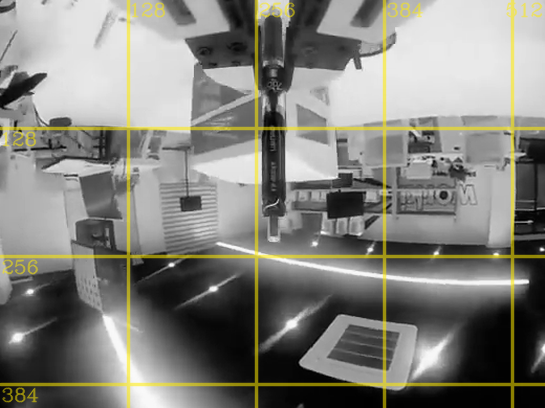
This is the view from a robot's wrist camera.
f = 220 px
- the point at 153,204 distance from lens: 15.1 ft
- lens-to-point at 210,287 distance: 11.8 ft
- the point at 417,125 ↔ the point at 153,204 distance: 16.8 ft
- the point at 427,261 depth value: 12.0 ft
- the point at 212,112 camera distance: 1.1 ft
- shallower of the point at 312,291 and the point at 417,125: The point at 417,125
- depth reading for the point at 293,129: 0.9 ft
